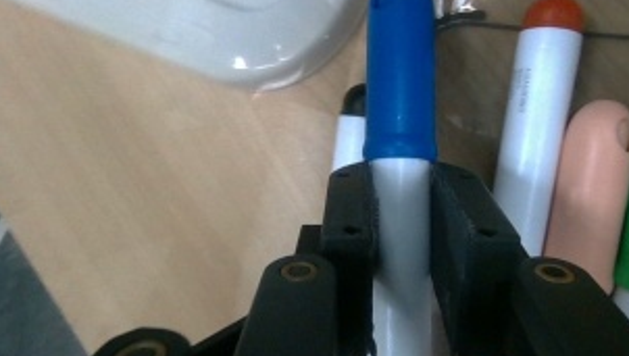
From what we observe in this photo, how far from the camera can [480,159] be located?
0.130 meters

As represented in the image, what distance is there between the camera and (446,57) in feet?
0.433

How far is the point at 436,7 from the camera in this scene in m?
0.132

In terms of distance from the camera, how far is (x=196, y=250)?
167mm

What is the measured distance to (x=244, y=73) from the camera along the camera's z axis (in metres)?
0.147

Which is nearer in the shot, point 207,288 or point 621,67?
point 621,67

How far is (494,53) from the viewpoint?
0.417 feet

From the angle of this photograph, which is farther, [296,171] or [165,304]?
[165,304]

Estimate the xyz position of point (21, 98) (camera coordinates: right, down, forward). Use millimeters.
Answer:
(-117, -32, 193)

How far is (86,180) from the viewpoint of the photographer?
0.602 feet

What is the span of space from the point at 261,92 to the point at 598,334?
12.4 centimetres

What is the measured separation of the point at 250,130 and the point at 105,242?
0.076 meters

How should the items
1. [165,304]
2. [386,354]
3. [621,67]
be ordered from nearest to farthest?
[386,354] → [621,67] → [165,304]

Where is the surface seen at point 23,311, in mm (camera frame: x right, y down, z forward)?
(-121, 56, 199)

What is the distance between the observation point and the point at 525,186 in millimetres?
109

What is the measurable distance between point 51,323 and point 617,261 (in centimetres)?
20.7

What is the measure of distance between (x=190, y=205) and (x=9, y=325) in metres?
0.106
